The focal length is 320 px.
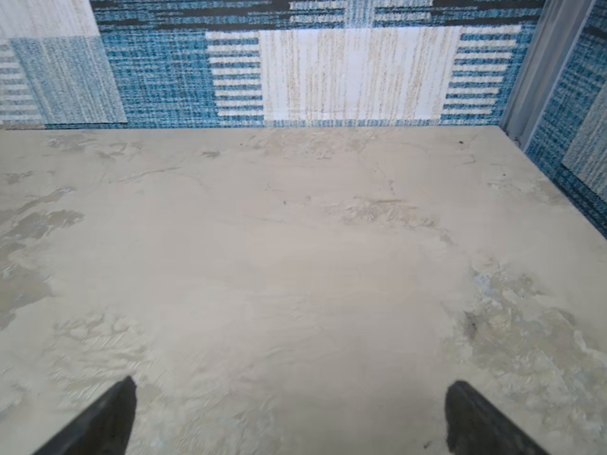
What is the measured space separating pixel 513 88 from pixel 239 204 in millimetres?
395

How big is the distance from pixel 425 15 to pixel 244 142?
0.267 metres

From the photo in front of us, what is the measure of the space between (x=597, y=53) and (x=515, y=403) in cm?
36.5

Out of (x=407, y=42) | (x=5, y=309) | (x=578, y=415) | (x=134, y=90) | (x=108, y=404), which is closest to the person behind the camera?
(x=108, y=404)

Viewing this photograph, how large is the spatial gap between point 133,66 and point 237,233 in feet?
1.034

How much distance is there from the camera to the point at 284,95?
0.453 meters

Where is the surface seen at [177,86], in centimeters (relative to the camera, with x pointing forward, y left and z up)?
(44.6, 18.2, 18.9)

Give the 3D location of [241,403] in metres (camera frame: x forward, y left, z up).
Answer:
(0.182, 0.036, -0.094)

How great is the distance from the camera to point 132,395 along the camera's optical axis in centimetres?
9.3

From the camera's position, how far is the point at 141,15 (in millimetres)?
393

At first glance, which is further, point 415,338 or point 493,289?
point 493,289

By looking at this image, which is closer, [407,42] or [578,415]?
[578,415]

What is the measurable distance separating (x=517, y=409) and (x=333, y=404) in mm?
102

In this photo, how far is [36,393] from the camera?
184 mm

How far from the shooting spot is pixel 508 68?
42.6 cm

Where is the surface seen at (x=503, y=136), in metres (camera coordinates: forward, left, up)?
(0.412, -0.252, 0.108)

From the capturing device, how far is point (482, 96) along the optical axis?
0.448m

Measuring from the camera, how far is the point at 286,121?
47.5cm

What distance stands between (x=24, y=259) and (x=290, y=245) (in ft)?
0.741

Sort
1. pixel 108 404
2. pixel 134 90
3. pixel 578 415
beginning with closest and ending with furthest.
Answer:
pixel 108 404 → pixel 578 415 → pixel 134 90

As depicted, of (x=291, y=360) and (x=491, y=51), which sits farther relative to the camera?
(x=491, y=51)

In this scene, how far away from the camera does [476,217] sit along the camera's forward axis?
0.299 meters

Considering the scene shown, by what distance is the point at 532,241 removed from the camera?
0.276 metres
